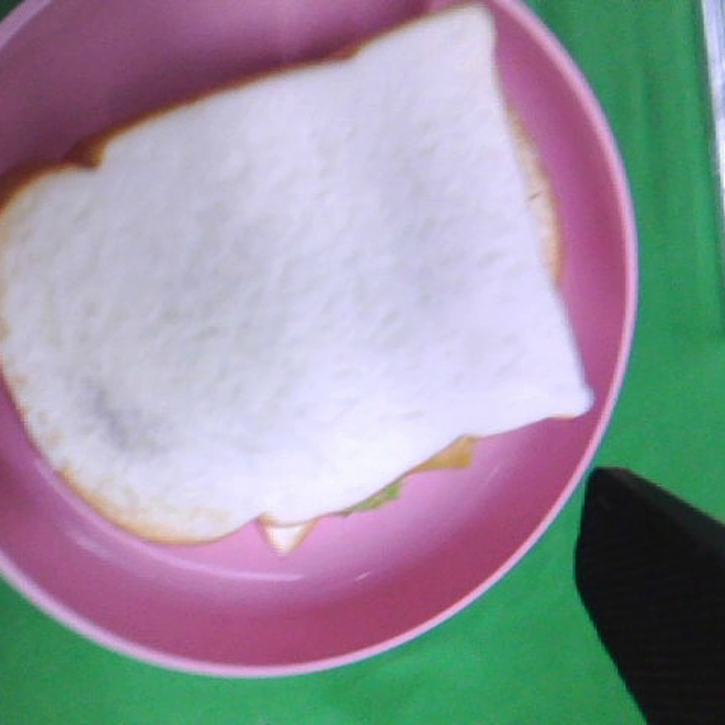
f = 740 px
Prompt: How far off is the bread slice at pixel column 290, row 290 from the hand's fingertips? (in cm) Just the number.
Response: 8.6

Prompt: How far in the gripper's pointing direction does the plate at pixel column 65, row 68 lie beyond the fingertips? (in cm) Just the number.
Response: 8.9

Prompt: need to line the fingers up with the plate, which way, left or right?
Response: left

